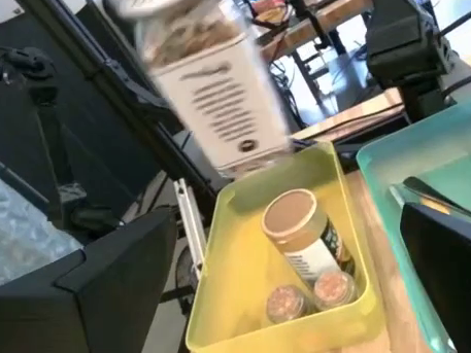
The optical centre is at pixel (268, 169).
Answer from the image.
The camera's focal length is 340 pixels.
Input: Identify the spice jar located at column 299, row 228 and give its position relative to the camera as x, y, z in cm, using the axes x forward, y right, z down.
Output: (29.3, 3.0, 5.5)
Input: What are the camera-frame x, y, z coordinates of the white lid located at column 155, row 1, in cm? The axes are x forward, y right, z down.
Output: (11.9, -3.9, -5.9)
